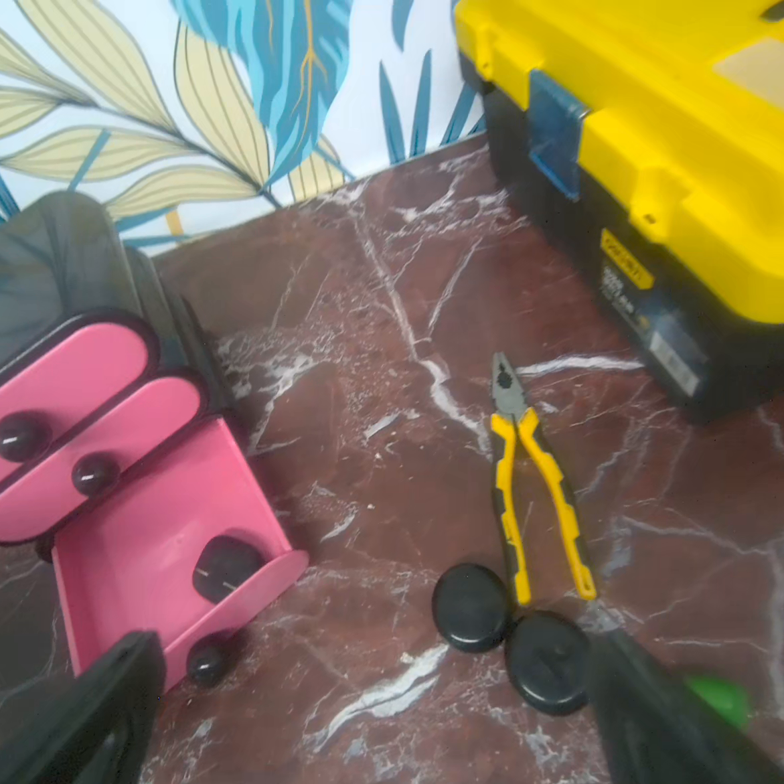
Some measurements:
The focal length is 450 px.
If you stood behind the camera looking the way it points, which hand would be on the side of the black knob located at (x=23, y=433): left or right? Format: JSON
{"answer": "left"}
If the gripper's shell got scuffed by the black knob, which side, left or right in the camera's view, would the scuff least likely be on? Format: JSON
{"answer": "right"}
